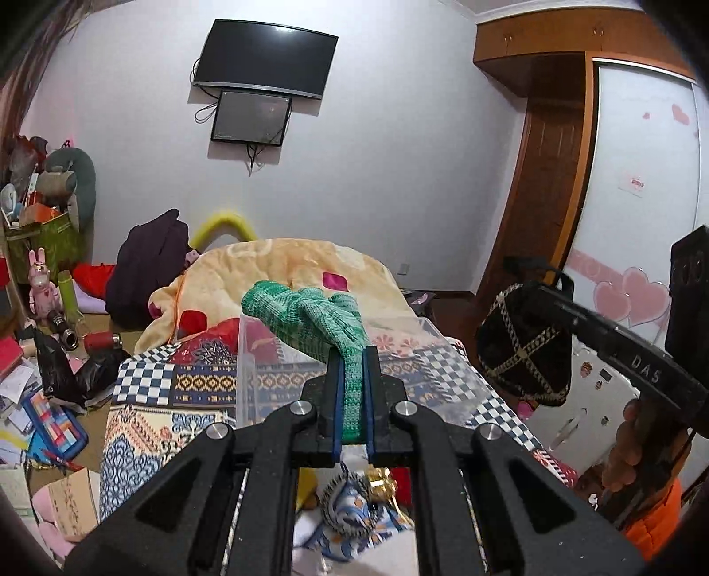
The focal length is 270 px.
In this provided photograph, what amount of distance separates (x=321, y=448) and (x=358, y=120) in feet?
5.663

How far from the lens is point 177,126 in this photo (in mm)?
1061

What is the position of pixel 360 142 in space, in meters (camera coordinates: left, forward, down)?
(-0.032, 1.509, -0.884)

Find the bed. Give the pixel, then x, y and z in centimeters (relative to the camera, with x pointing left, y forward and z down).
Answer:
(146, 381), at (26.0, 25.1, 11.9)

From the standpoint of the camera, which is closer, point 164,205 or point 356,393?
point 356,393

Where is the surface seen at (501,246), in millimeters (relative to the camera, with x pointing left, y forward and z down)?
(-1298, 2160, -355)

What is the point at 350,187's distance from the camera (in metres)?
1.628

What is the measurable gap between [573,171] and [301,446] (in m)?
2.320

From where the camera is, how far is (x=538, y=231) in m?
1.785

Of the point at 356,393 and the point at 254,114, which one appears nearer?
the point at 356,393

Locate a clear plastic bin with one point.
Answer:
(248, 355)

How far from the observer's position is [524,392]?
16.8 cm

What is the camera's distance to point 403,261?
2050mm

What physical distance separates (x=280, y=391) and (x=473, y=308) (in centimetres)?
238.6

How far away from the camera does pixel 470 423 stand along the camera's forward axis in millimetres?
307

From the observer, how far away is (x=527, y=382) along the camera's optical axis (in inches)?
6.51

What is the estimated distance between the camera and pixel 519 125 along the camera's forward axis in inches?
71.21

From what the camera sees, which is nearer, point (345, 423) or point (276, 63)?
point (345, 423)

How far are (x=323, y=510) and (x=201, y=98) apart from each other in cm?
169.9
